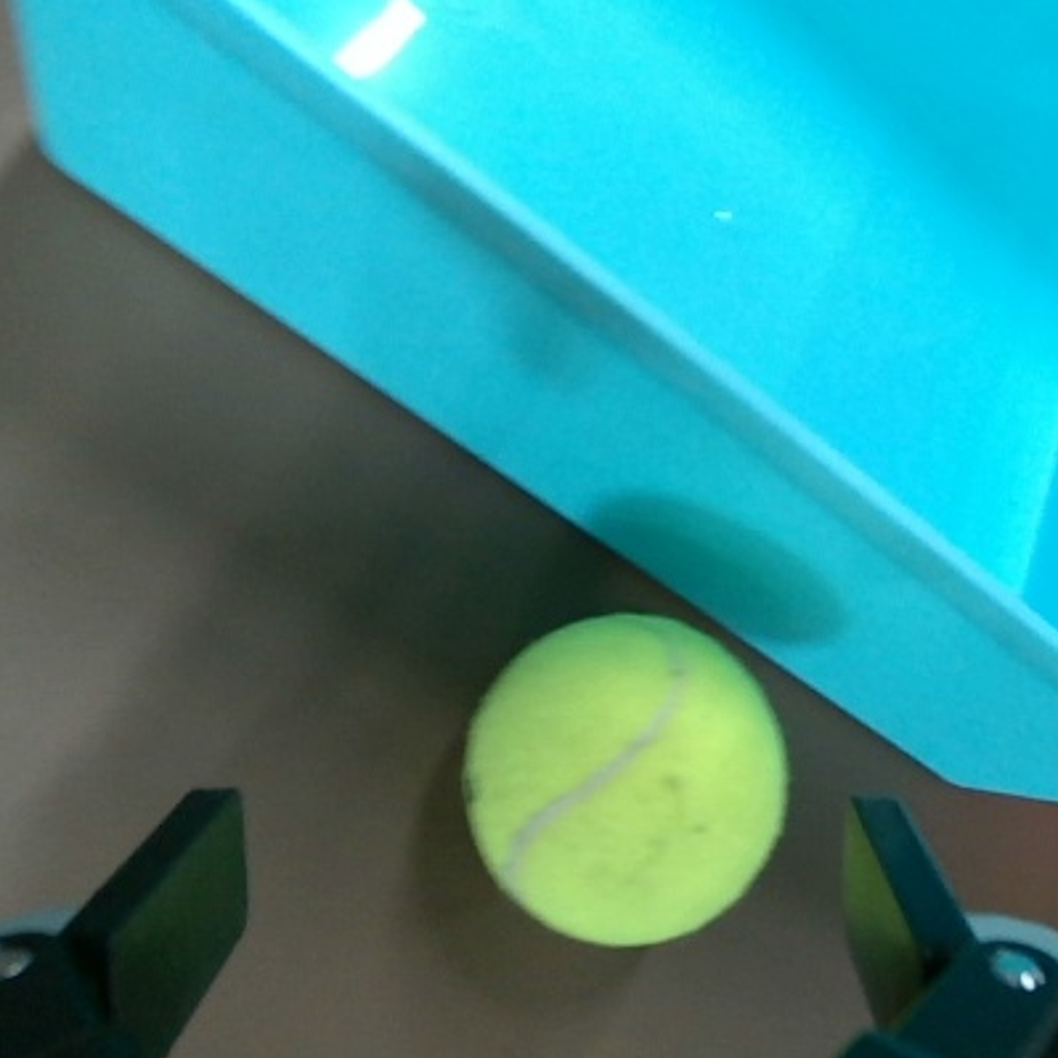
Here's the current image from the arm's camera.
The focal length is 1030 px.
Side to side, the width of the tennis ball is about 6.6 cm.
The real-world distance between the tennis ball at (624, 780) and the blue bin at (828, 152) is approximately 23.3 cm.
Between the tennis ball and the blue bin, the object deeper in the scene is the blue bin.
